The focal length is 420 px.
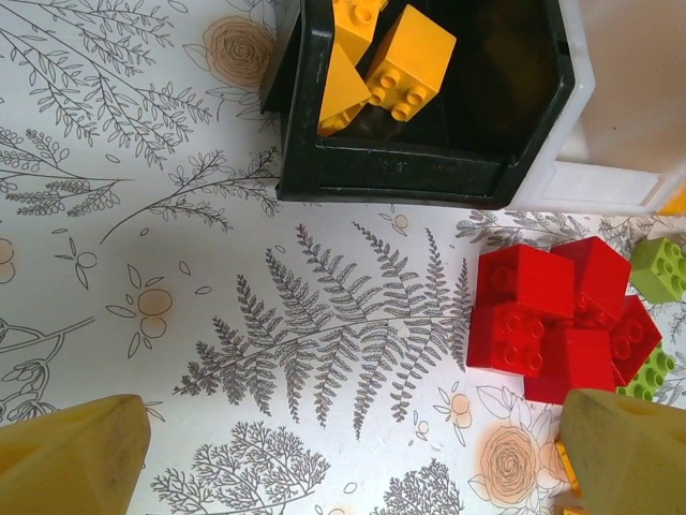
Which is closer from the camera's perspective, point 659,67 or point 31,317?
point 31,317

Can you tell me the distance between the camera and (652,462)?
0.223 feet

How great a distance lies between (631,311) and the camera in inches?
9.72

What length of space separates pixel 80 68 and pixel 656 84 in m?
0.312

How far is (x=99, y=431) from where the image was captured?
0.254ft

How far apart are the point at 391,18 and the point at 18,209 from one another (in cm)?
21.1

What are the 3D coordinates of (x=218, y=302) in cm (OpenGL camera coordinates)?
(-5.5, -1.9, -18.0)

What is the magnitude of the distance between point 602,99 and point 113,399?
0.326 metres

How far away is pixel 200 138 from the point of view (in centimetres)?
19.1

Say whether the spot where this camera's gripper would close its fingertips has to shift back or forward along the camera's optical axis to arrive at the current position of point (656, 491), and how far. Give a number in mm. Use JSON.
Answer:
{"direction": "back", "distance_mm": 26}

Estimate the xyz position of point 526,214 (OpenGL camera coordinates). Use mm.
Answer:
(112, 27, -259)

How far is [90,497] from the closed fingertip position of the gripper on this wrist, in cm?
5.2

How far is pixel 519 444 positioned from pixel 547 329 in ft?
0.212

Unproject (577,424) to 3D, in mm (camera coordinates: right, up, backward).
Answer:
(50, -36, -89)

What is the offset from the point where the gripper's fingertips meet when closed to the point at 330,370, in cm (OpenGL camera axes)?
(-0.9, -1.8, -9.9)

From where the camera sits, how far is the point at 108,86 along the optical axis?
179 mm

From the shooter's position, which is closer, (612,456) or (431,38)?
(612,456)

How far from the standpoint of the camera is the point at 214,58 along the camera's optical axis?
0.658 ft

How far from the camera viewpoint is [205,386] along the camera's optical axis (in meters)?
0.171

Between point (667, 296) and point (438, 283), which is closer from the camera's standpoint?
point (438, 283)

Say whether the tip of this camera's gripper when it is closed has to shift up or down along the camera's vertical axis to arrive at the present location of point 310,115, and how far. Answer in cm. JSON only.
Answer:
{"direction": "up", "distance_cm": 8.6}

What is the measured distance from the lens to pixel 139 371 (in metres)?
0.163

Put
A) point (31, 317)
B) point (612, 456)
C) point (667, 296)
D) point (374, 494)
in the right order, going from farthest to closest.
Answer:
point (667, 296) → point (374, 494) → point (31, 317) → point (612, 456)

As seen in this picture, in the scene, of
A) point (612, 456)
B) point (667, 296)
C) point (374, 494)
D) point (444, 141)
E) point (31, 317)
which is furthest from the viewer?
point (667, 296)

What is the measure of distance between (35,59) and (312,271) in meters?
0.145

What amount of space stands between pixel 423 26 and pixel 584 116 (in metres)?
0.154

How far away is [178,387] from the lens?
0.167 m
